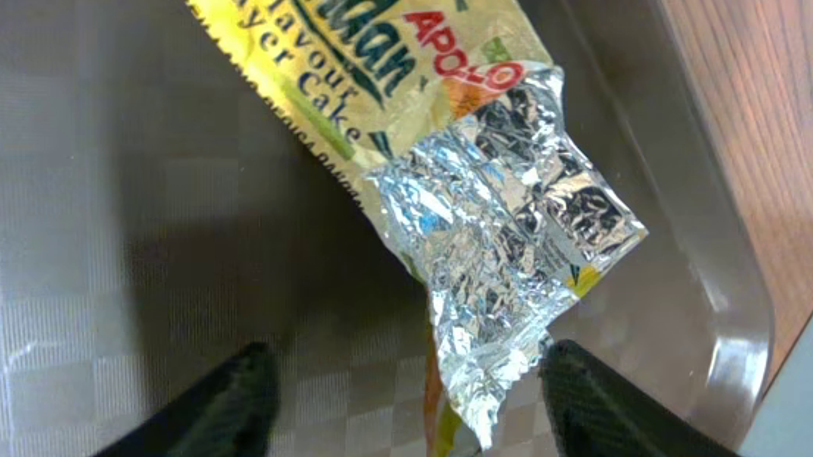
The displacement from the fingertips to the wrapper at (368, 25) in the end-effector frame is 0.6 cm left, 6.2 cm up and 2.2 cm forward.
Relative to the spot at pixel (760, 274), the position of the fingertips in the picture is lower.
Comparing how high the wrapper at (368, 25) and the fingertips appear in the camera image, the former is higher.
